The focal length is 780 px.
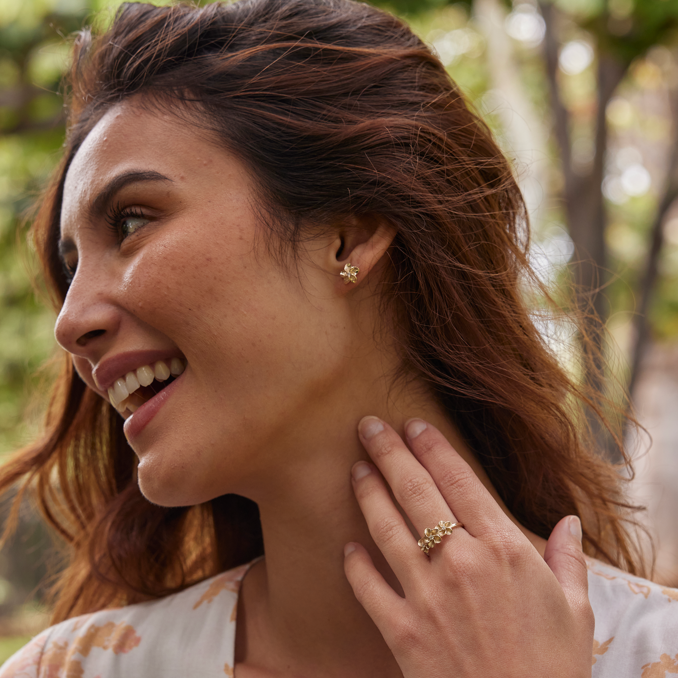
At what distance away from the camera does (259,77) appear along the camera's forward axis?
1636 millimetres

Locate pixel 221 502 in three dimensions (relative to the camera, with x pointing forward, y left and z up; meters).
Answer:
(2.15, 0.32, -0.45)

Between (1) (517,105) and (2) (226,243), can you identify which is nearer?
(2) (226,243)

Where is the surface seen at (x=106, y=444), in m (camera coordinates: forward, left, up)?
(2.16, 0.64, -0.29)

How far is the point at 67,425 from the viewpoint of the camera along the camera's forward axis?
2.13 metres

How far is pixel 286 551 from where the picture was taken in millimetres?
1751

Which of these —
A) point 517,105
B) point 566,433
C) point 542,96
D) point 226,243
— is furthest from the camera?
point 542,96

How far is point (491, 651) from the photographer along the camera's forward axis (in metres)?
1.35

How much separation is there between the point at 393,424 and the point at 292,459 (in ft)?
0.79

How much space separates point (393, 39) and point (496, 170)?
15.4 inches

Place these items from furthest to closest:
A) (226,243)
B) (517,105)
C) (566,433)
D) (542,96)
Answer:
(542,96), (517,105), (566,433), (226,243)

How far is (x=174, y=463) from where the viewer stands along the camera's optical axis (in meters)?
1.53

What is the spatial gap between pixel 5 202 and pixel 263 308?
3656 millimetres

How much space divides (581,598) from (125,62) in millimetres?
1462

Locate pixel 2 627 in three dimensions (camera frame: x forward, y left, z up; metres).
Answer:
(5.80, 2.49, -2.14)

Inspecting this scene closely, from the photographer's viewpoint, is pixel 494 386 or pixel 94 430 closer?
pixel 494 386

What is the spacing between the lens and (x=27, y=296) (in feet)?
18.5

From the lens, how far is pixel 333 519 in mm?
1693

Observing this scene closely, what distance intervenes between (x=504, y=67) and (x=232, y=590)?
149 inches

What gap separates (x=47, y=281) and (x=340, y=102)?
93 cm

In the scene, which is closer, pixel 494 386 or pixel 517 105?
pixel 494 386

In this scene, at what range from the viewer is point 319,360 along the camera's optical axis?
5.13 feet

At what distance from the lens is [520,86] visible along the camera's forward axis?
16.1ft
